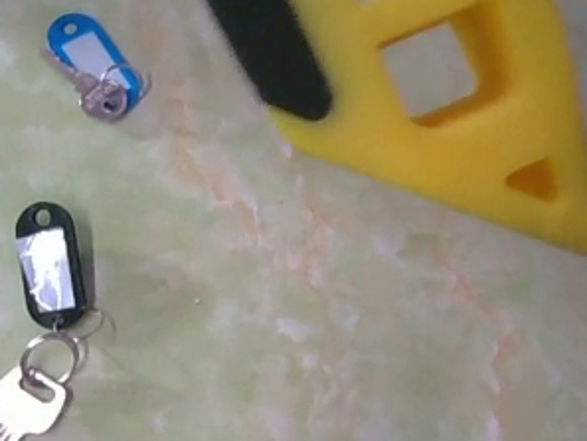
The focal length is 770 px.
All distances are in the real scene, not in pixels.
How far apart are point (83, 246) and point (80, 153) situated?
3.9 centimetres

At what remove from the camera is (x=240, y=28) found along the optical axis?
0.06m

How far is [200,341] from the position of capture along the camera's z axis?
0.31 meters

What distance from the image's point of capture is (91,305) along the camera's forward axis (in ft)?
1.03

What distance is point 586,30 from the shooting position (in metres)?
0.37

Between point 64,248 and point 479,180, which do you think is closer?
point 479,180

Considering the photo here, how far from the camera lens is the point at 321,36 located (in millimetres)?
65

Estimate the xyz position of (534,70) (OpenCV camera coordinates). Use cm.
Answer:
(2.1, -1.3, 6.8)

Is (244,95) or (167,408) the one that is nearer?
(167,408)

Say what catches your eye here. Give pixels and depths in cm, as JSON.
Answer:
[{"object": "blue-tagged key", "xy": [93, 58], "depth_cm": 34.3}, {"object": "black tag", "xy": [48, 262], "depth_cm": 30.9}, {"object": "silver key", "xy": [8, 426], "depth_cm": 29.7}]

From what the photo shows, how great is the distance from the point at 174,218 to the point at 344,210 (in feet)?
0.23

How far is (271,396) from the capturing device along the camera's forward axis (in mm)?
305

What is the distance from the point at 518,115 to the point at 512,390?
264 millimetres

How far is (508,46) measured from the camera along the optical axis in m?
0.07

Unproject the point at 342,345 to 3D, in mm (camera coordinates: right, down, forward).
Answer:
(20, 51, 313)

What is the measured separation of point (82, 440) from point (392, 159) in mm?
257

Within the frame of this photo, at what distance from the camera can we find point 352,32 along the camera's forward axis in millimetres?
65

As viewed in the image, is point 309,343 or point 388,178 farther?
point 309,343
